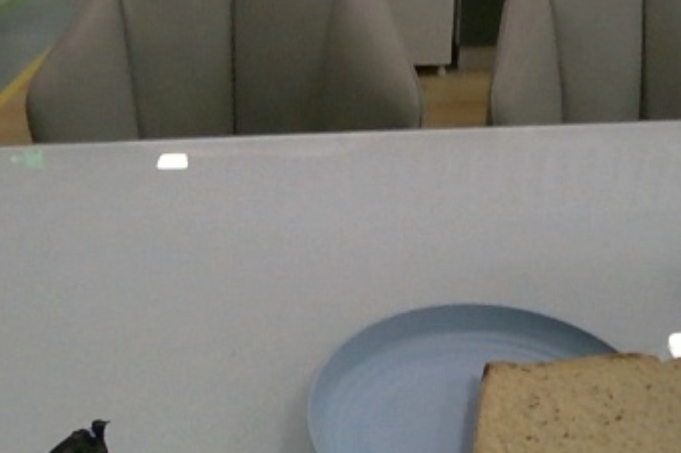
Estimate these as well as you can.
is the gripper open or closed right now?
you can't tell, since the gripper's fingers can't be clearly seen in this photo.

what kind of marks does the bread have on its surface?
it has small dark brown specks scattered over it.

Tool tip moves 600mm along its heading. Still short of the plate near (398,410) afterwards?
No

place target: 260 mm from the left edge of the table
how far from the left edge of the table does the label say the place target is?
the label says it's 260 mm from the left edge of the table.

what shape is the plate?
the plate is round.

